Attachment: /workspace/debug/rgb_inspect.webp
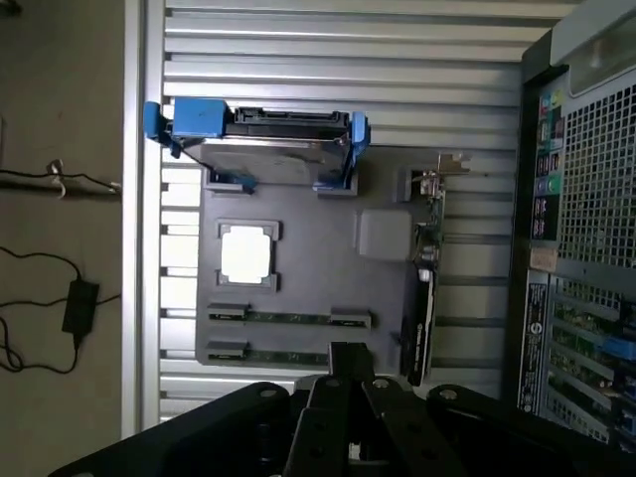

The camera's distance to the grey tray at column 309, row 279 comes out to 357 mm.
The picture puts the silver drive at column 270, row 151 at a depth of 223 mm.
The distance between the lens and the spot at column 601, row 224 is 254 mm.
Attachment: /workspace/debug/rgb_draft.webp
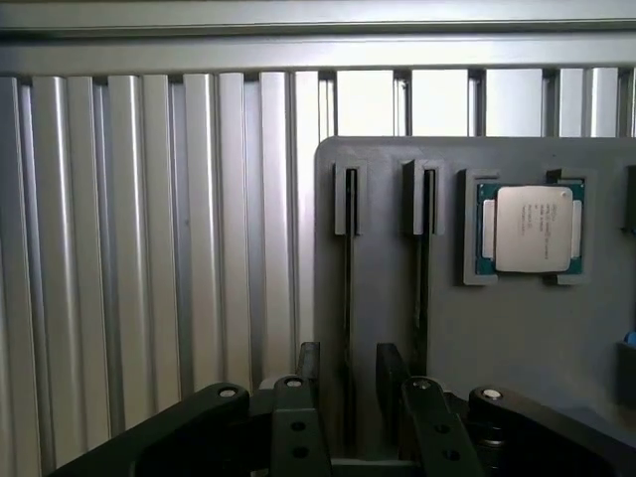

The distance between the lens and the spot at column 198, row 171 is 210 mm.
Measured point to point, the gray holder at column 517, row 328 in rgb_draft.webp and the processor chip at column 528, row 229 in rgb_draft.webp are 55 mm apart.
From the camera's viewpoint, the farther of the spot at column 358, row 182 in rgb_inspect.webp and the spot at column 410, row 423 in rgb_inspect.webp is the spot at column 358, row 182 in rgb_inspect.webp.
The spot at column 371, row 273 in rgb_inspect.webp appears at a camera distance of 355 mm.
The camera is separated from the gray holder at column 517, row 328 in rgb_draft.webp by 205 mm.
